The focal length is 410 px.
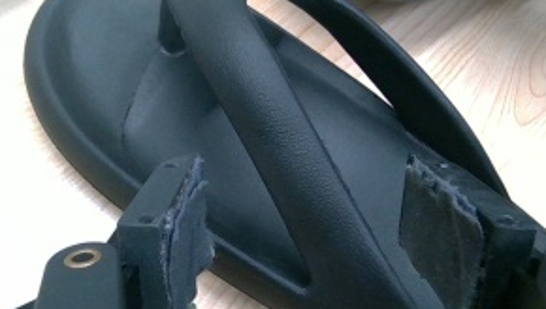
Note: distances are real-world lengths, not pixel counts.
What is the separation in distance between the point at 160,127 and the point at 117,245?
0.331 ft

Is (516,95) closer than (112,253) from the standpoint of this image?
No

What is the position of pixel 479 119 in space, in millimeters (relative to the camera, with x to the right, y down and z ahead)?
(117, -20, 235)

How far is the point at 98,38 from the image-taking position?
180 mm

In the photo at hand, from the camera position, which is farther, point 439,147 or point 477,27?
point 477,27

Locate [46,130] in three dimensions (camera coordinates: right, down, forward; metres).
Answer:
(-0.090, -0.009, 0.160)

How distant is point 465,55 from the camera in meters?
0.258

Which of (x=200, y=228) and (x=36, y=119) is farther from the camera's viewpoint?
(x=36, y=119)

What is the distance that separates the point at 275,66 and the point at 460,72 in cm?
15.8

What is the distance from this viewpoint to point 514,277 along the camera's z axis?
0.241 ft

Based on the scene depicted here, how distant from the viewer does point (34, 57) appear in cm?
16.5

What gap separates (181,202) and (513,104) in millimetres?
236

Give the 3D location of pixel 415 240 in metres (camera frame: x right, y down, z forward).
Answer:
(0.035, 0.021, 0.100)

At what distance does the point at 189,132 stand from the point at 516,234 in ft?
0.413

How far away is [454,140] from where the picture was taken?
0.184 m

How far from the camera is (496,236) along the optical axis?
0.236 ft

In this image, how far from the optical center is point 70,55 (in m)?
0.171

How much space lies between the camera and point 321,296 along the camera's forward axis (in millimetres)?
138

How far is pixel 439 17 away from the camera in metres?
0.268

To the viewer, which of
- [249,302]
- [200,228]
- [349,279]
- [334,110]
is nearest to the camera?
[200,228]

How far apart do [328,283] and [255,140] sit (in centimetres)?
5.4

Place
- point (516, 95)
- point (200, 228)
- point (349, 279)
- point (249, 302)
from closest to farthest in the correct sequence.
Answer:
point (200, 228), point (349, 279), point (249, 302), point (516, 95)
